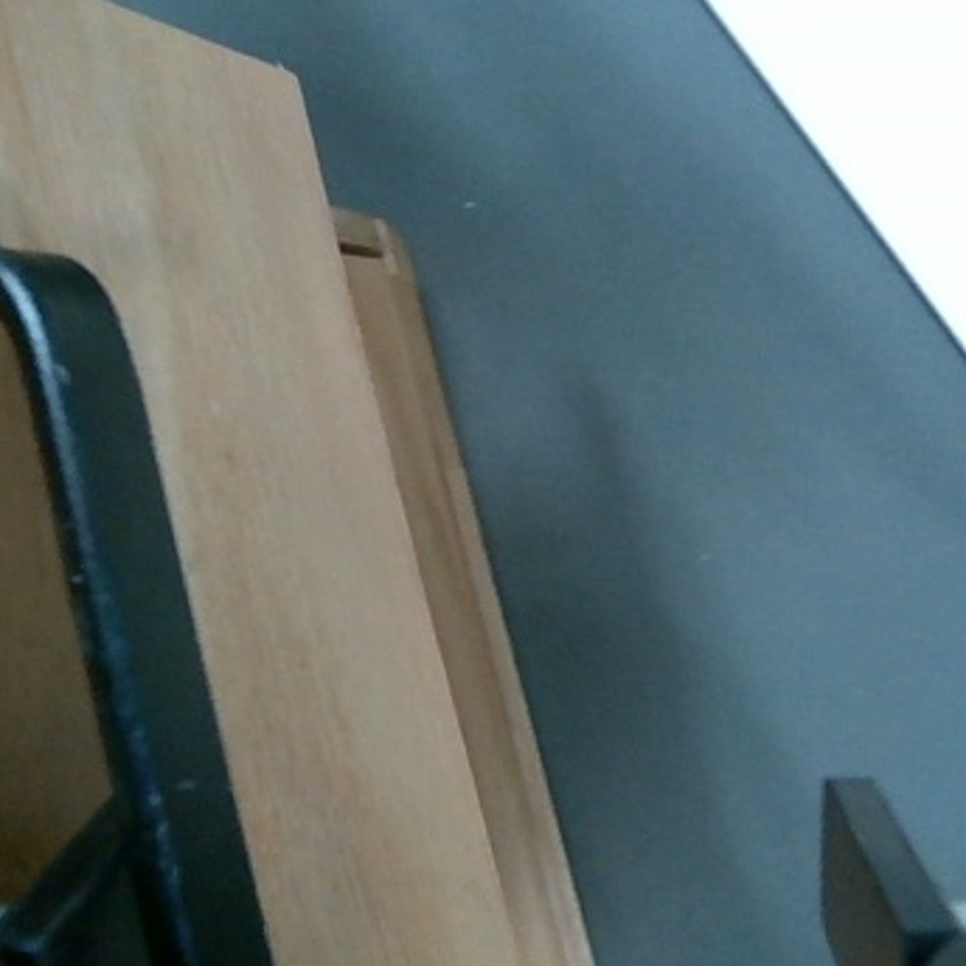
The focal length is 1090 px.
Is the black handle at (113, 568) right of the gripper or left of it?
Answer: left
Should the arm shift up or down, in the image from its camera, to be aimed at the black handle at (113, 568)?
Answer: up
